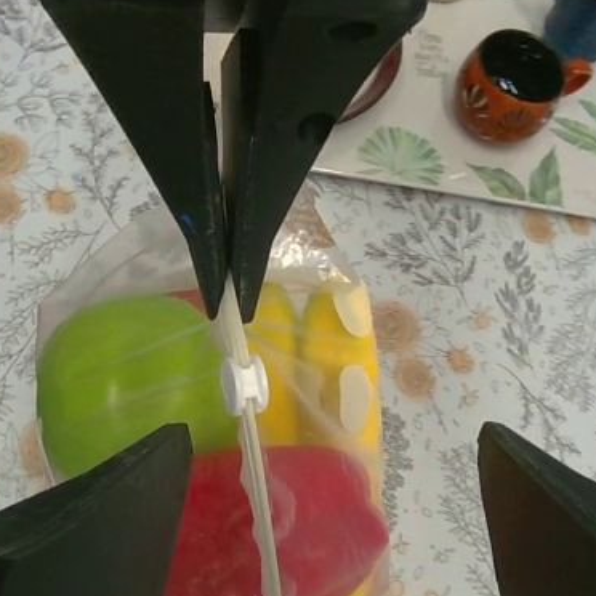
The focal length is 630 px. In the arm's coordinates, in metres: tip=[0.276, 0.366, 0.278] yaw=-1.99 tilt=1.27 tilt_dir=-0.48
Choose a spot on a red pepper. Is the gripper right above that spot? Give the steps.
Red pepper: pixel (329, 527)
Spot straight below the gripper: (293, 490)
Error right in the image ≈ 0.012 m
Error up in the image ≈ -0.011 m
Image right, in the arm's axes = (cos(yaw), sin(yaw)) = (cos(-1.99), sin(-1.99)) = (-0.407, -0.913)
Image up, in the arm's axes = (-sin(yaw), cos(yaw)) = (0.913, -0.407)
Move = error right * image right + error up * image up = 0.012 * (-0.407, -0.913) + (-0.011) * (0.913, -0.407) = (-0.015, -0.006) m
Goal = tip + move = (0.276, 0.366) + (-0.015, -0.006) = (0.261, 0.360) m
Length of the move = sqrt((-0.015)^2 + (-0.006)^2) = 0.016 m
Lined up (within 0.02 m)? 0.016 < 0.02, so yes
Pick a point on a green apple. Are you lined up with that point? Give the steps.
Green apple: pixel (130, 366)
Spot straight below the gripper: (293, 490)
Error right in the image ≈ -0.059 m
Error up in the image ≈ 0.042 m
Image right, in the arm's axes = (cos(yaw), sin(yaw)) = (cos(-1.99), sin(-1.99)) = (-0.407, -0.913)
Image up, in the arm's axes = (-sin(yaw), cos(yaw)) = (0.913, -0.407)
Move = error right * image right + error up * image up = -0.059 * (-0.407, -0.913) + 0.042 * (0.913, -0.407) = (0.062, 0.037) m
Goal = tip + move = (0.276, 0.366) + (0.062, 0.037) = (0.338, 0.403) m
Length of the move = sqrt(0.062^2 + 0.037^2) = 0.072 m
Lined up (within 0.02 m)? 0.072 >= 0.02, so no
